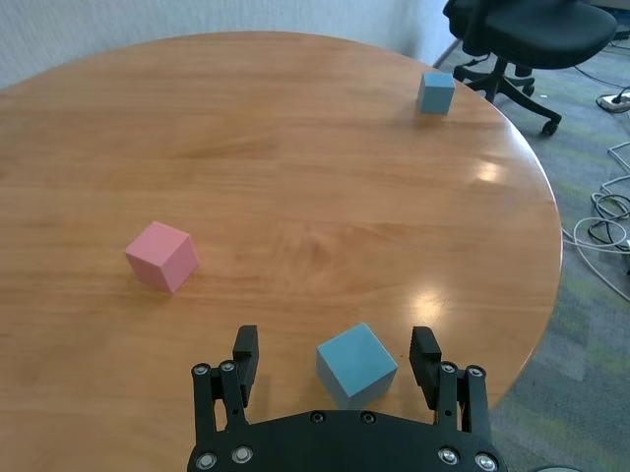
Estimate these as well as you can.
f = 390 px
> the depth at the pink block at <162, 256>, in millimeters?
238 millimeters.
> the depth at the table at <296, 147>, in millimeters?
367 millimeters.
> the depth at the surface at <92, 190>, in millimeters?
328 millimeters.
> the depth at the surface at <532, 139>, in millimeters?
1678 millimeters.
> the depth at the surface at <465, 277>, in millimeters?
264 millimeters.
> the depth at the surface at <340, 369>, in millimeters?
188 millimeters.
